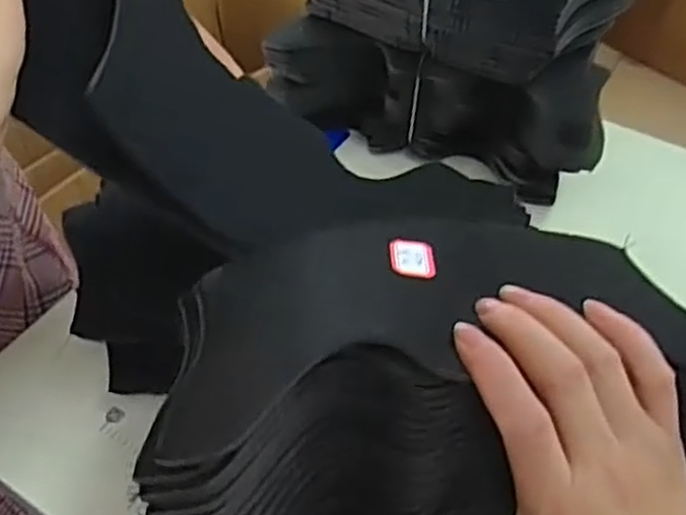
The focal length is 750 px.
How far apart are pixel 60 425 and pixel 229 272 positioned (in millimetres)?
273

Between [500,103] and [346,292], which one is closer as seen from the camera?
[346,292]

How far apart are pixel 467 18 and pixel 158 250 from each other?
0.271 meters

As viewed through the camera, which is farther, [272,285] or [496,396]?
[272,285]

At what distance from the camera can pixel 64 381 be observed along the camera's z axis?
1.784 ft

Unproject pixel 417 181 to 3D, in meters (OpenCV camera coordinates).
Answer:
(0.045, -0.046, 0.471)

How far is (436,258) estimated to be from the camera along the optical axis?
351 mm

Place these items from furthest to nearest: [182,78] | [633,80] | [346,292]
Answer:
1. [633,80]
2. [182,78]
3. [346,292]

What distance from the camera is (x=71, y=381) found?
54.7 centimetres

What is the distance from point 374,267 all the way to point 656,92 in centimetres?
185.3

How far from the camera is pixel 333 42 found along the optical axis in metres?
0.617

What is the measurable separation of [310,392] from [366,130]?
39.0 cm

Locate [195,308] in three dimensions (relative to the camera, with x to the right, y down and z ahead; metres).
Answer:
(-0.067, 0.024, 0.339)

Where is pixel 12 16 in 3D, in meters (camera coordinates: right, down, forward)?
(-0.131, -0.095, 0.304)

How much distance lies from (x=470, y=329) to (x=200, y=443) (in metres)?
0.114

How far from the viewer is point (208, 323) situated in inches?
12.86

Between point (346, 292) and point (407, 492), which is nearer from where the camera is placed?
point (407, 492)

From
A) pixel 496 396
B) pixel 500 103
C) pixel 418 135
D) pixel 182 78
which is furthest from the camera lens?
pixel 418 135

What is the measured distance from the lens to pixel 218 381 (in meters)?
0.293

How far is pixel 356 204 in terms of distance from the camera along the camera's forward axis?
0.462 m

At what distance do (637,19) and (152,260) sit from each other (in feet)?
5.643

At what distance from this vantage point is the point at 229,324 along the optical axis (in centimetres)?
32.4

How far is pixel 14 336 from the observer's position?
0.525 metres
